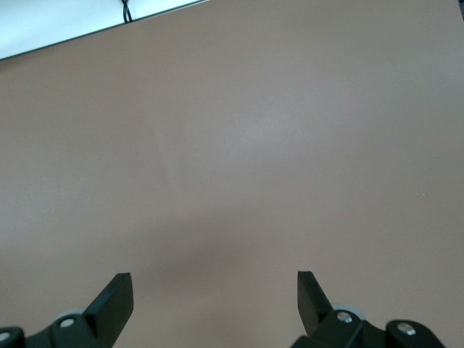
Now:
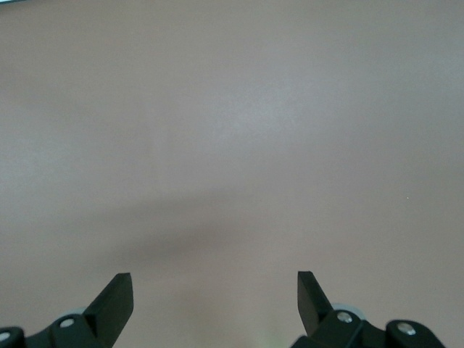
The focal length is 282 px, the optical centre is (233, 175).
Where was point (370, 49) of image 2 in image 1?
[366, 54]
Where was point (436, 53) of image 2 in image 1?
[432, 50]
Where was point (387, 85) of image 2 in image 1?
[387, 87]
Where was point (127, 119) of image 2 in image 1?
[140, 147]
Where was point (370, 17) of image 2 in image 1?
[362, 25]
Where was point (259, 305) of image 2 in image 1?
[287, 318]
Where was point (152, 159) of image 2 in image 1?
[167, 183]
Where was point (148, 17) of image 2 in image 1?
[151, 50]
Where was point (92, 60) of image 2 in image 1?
[102, 96]
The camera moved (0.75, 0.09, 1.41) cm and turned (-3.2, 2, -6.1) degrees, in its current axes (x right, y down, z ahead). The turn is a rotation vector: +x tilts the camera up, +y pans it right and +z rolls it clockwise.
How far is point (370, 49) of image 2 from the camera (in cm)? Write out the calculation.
Match in image 1: (366, 54)
Lens distortion: small
Without the rotation = (366, 54) rotated by (3.2, -2, 6.1) degrees = (370, 52)
Disparity in y = 52 − 49 = 3 px, too small to triangulate
Depth ≈ 62.9 cm
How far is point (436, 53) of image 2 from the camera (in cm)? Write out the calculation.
Match in image 1: (432, 50)
Lens distortion: small
Without the rotation = (432, 50) rotated by (3.2, -2, 6.1) degrees = (435, 56)
Disparity in y = 56 − 53 = 3 px, too small to triangulate
Depth ≈ 63.3 cm
